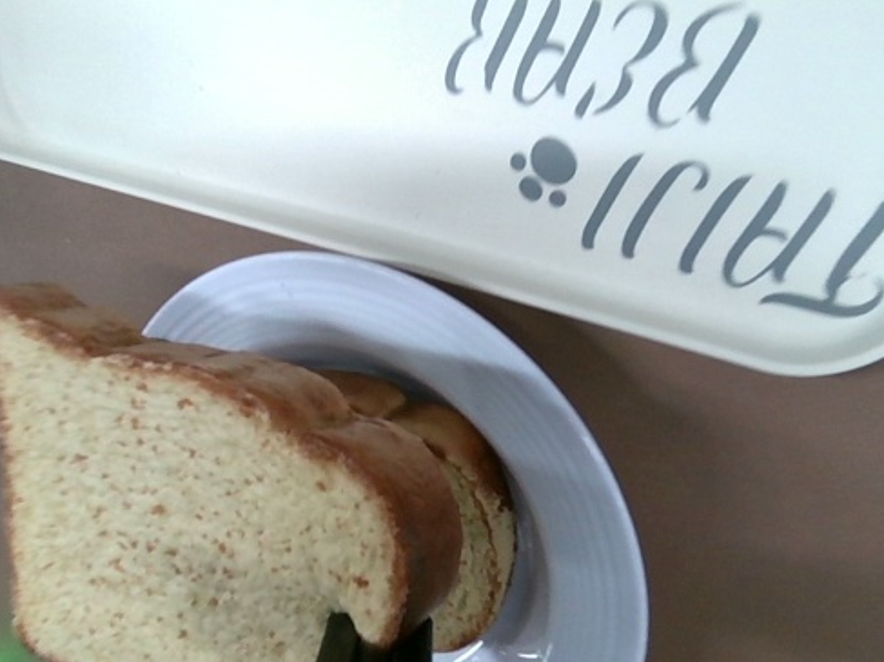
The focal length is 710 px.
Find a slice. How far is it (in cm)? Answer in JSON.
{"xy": [186, 521], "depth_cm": 16.4}
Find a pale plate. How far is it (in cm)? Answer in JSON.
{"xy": [589, 557], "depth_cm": 20.8}
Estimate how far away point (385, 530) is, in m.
0.137
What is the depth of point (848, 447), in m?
0.196
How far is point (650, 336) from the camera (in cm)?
20.0
